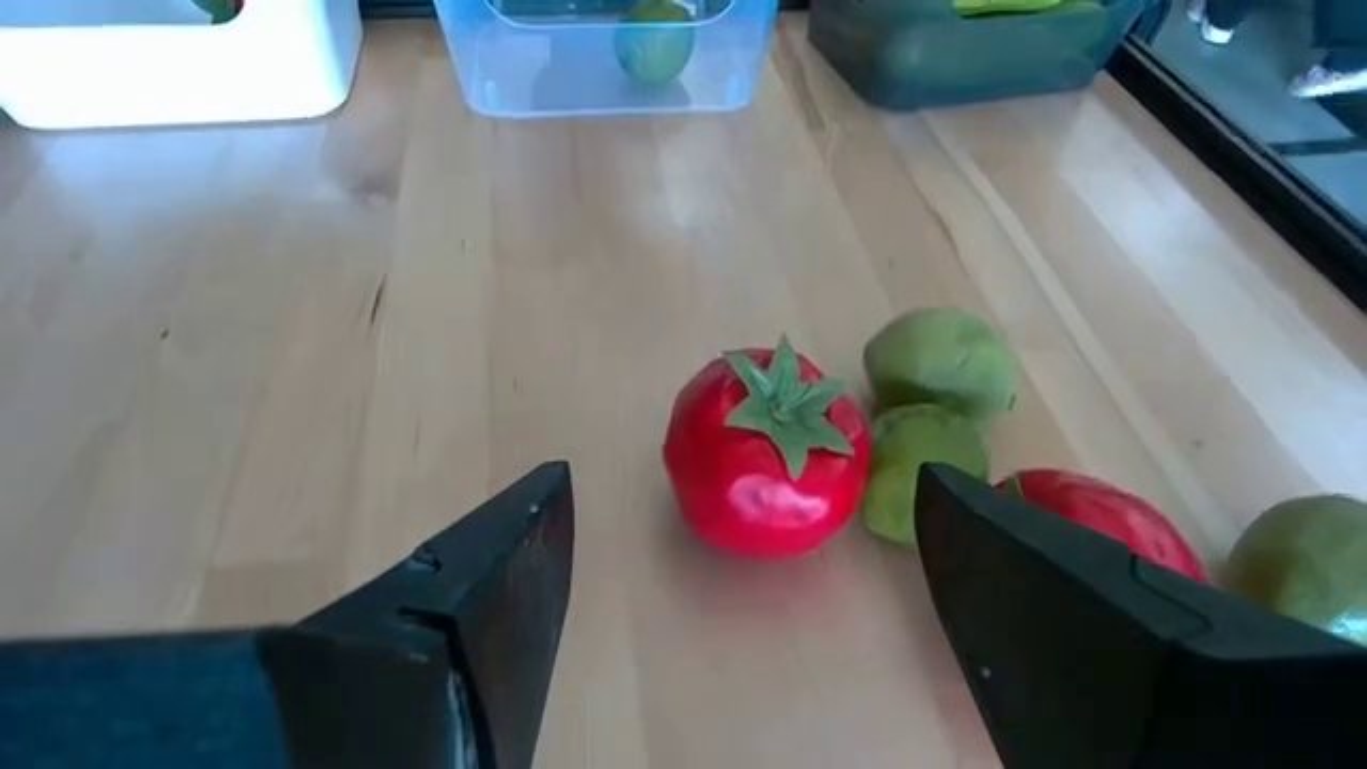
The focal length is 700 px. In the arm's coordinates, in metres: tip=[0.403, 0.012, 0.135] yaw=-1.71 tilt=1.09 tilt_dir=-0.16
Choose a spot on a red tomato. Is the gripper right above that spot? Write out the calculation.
Red tomato: pixel (1064, 492)
Where the gripper would land: (702, 745)
Gap right in the picture ≈ 0.105 m
Gap up in the picture ≈ 0.054 m
Picture right, in the arm's axes = (cos(yaw), sin(yaw)) = (cos(-1.71), sin(-1.71)) = (-0.139, -0.990)
Picture up, in the arm's axes = (-sin(yaw), cos(yaw)) = (0.990, -0.139)
Move = gap right × picture right + gap up × picture up = 0.105 × (-0.139, -0.990) + 0.054 × (0.990, -0.139) = (0.039, -0.111) m
New position = tip + move = (0.403, 0.012) + (0.039, -0.111) = (0.442, -0.099) m
Distance to move = √(0.039² + (-0.111)²) = 0.118 m
Lined up (within 0.02 m)? 0.118 ≥ 0.02, so no
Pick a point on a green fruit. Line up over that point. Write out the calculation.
Green fruit: pixel (1297, 558)
Where the gripper would land: (702, 745)
Gap right in the picture ≈ 0.190 m
Gap up in the picture ≈ 0.048 m
Picture right, in the arm's axes = (cos(yaw), sin(yaw)) = (cos(-1.71), sin(-1.71)) = (-0.139, -0.990)
Picture up, in the arm's axes = (-sin(yaw), cos(yaw)) = (0.990, -0.139)
Move = gap right × picture right + gap up × picture up = 0.190 × (-0.139, -0.990) + 0.048 × (0.990, -0.139) = (0.021, -0.195) m
New position = tip + move = (0.403, 0.012) + (0.021, -0.195) = (0.424, -0.183) m
Distance to move = √(0.021² + (-0.195)²) = 0.196 m
Lined up already (within 0.02 m)? 0.196 ≥ 0.02, so no
